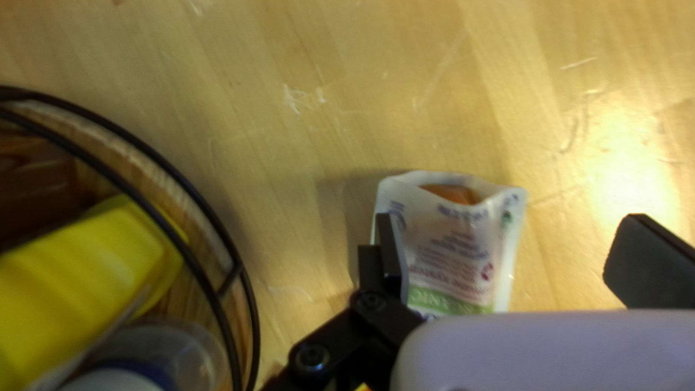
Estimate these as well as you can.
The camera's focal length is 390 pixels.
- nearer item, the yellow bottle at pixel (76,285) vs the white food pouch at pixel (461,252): the yellow bottle
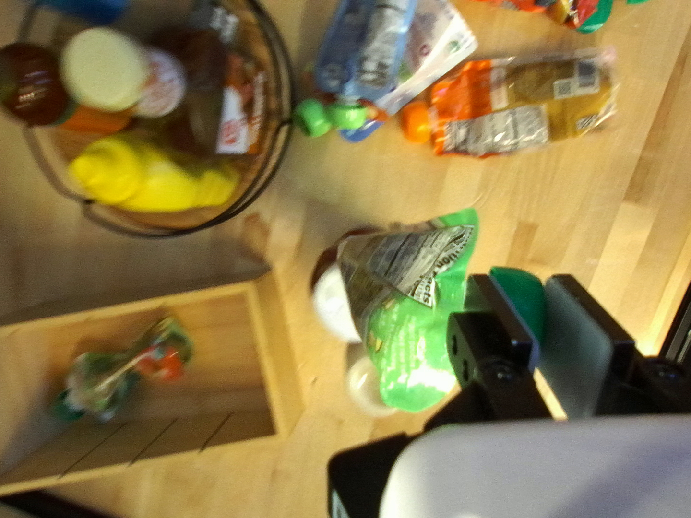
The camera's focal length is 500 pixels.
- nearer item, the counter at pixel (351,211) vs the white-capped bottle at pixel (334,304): the white-capped bottle
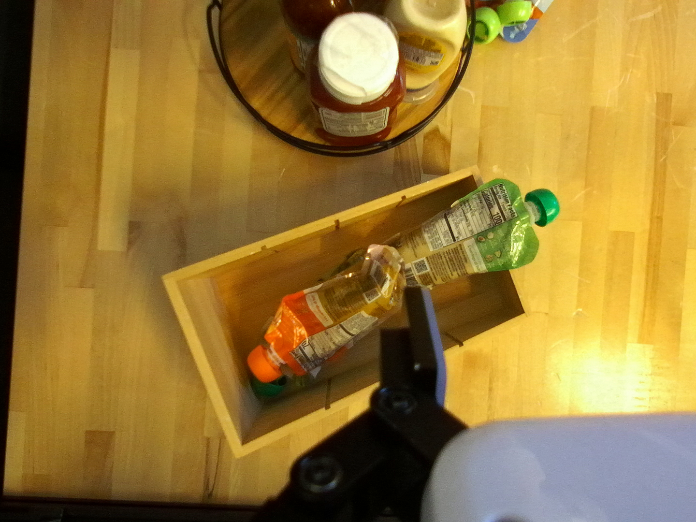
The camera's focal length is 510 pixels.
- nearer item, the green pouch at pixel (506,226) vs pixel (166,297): the green pouch at pixel (506,226)
